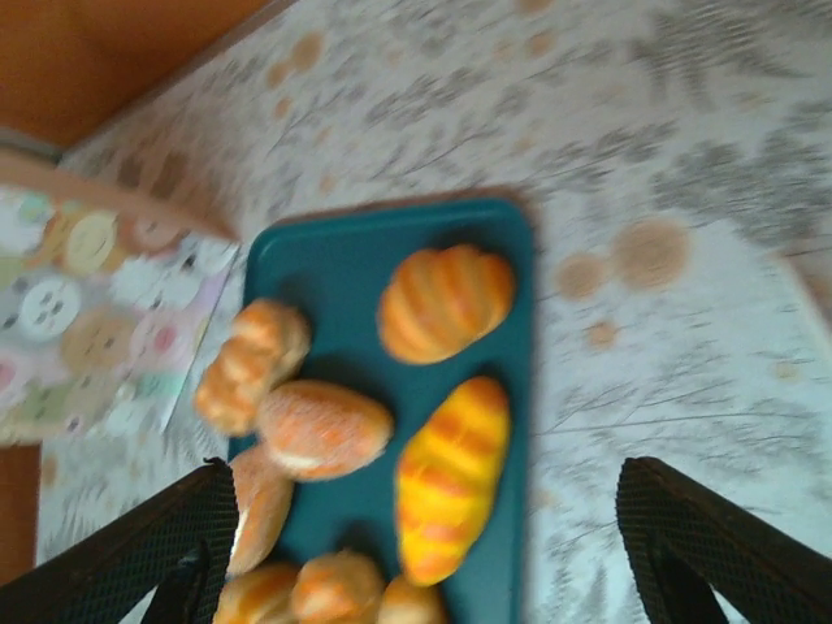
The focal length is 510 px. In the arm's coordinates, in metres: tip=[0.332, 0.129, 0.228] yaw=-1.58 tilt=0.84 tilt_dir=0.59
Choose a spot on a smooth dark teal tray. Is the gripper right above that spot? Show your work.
Smooth dark teal tray: at (328, 267)
Spot straight below the gripper: (640, 436)
Gap right in the picture ~ -0.222 m
Gap up in the picture ~ 0.132 m
Picture right, in the arm's axes = (cos(yaw), sin(yaw)) = (cos(-1.58), sin(-1.58)) = (-0.009, -1.000)
Picture up, in the arm's axes = (-sin(yaw), cos(yaw)) = (1.000, -0.009)
Move = gap right * picture right + gap up * picture up = -0.222 * (-0.009, -1.000) + 0.132 * (1.000, -0.009) = (0.134, 0.221) m
Target = tip + move = (0.332, 0.129) + (0.134, 0.221) = (0.466, 0.350) m
Length of the move = sqrt(0.134**2 + 0.221**2) = 0.258 m
Lined up (within 0.02 m)? 0.258 >= 0.02, so no
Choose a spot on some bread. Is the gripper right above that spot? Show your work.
Bread: at (449, 468)
Spot straight below the gripper: (640, 436)
Gap right in the picture ~ -0.098 m
Gap up in the picture ~ -0.017 m
Picture right, in the arm's axes = (cos(yaw), sin(yaw)) = (cos(-1.58), sin(-1.58)) = (-0.009, -1.000)
Picture up, in the arm's axes = (-sin(yaw), cos(yaw)) = (1.000, -0.009)
Move = gap right * picture right + gap up * picture up = -0.098 * (-0.009, -1.000) + (-0.017) * (1.000, -0.009) = (-0.016, 0.098) m
Target = tip + move = (0.332, 0.129) + (-0.016, 0.098) = (0.316, 0.227) m
Length of the move = sqrt((-0.016)**2 + 0.098**2) = 0.099 m
Lined up (within 0.02 m)? 0.099 >= 0.02, so no
